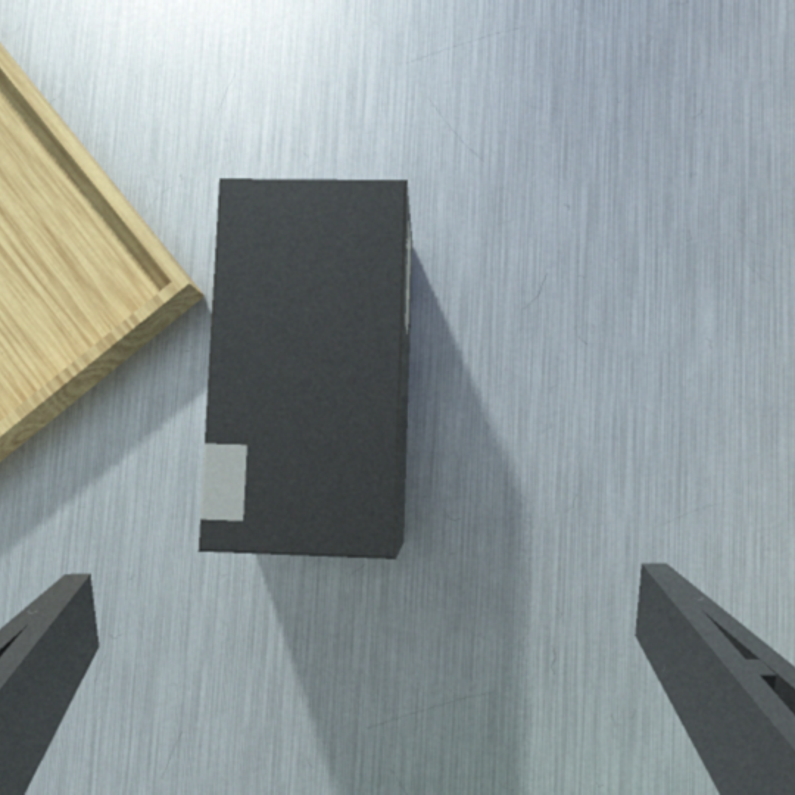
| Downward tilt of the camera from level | 83 degrees |
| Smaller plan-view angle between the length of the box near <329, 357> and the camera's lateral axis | 88 degrees |
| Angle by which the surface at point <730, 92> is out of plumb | 90 degrees |
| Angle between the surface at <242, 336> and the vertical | 90 degrees |
